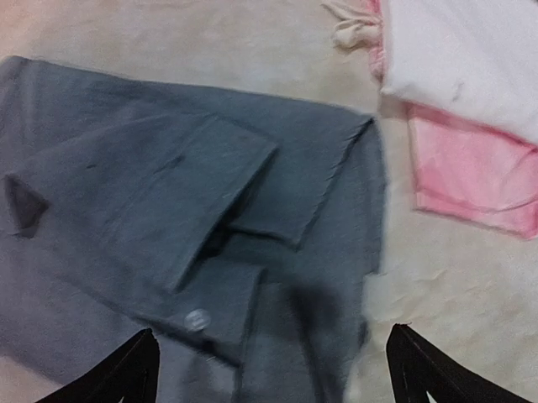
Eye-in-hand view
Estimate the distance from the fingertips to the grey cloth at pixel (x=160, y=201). My estimate: 4.5 inches.
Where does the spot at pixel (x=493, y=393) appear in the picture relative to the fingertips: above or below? In the picture, the spot at pixel (x=493, y=393) is below the fingertips.
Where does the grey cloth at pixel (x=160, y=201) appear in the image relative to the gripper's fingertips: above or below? The grey cloth at pixel (x=160, y=201) appears above the gripper's fingertips in the image.
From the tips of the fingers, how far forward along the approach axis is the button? Roughly 1.8 inches ahead of the tips.
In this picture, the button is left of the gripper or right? Going by the photo, left.
